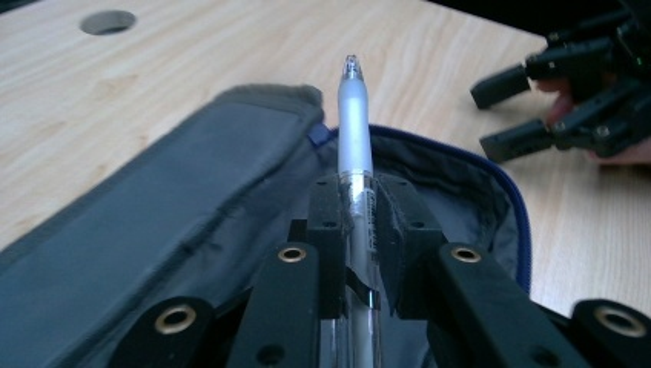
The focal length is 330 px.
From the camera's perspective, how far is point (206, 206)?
0.16 m

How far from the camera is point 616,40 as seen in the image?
208mm

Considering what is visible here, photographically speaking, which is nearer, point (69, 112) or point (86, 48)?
point (69, 112)

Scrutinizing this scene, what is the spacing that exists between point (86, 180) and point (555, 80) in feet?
1.08

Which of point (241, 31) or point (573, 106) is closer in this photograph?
point (573, 106)

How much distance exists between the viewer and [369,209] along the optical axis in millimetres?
96

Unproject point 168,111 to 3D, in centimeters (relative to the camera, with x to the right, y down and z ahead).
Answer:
(-12.1, -5.6, 25.6)

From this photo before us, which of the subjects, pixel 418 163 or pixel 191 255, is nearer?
pixel 191 255

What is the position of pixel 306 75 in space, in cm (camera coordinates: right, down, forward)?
(-1.7, -9.6, 29.5)

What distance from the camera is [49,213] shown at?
194 mm

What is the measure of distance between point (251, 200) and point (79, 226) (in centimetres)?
9.2

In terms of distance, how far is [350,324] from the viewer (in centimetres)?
8.3

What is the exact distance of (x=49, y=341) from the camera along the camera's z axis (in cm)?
12.6

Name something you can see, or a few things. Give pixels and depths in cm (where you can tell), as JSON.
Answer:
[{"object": "open pouch", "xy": [191, 200], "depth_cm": 16.8}, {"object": "pen", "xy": [353, 115]}]

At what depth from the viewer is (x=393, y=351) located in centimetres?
15.3

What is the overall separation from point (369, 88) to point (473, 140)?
97mm

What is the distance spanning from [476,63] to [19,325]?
0.38 meters

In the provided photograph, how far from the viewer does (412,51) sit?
0.33 m
